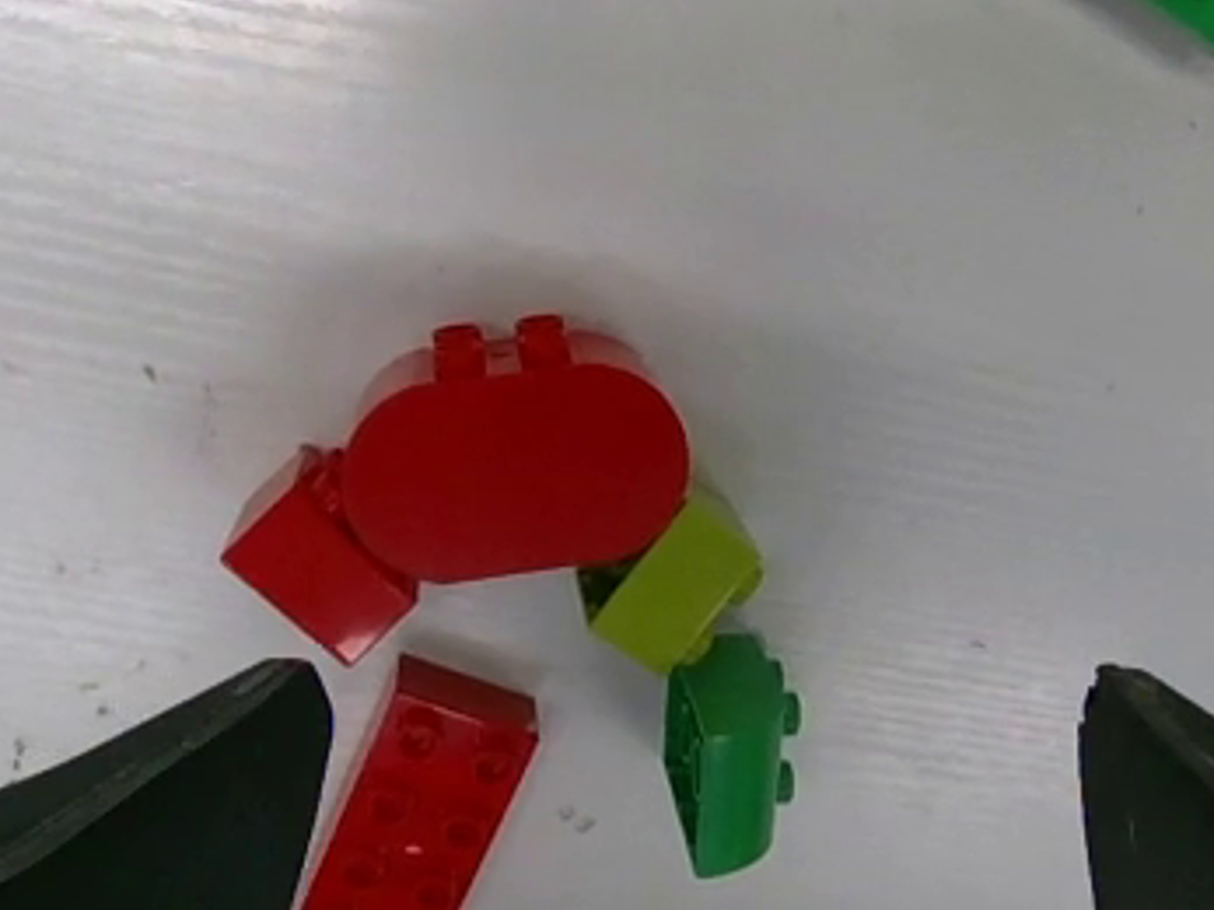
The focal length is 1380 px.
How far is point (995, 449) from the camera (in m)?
0.300
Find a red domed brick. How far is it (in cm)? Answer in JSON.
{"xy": [516, 446], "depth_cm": 24.8}
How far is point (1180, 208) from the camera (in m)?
0.289
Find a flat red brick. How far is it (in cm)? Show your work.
Pixel: (418, 813)
Edges: (347, 795), (487, 850)
Size in the image = √((487 − 347)² + (850 − 795)²) = 150 px
Real size ≈ 3.1 cm
Distance = focal length × real size ÷ size in the image = 1380 × 3.1 ÷ 150 = 28.5 cm
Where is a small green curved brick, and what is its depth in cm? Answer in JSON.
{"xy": [732, 750], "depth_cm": 26.6}
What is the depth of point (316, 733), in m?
0.152
